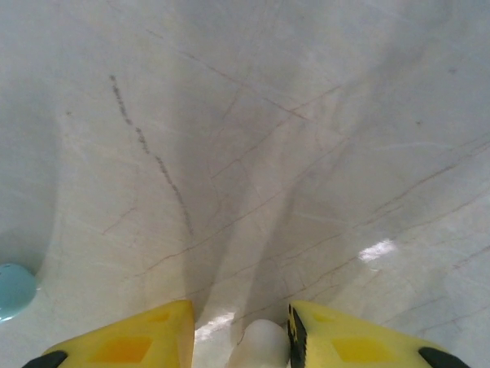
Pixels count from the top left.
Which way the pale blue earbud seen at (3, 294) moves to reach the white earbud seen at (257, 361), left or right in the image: right.
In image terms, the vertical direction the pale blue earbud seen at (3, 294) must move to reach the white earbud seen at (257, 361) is down.
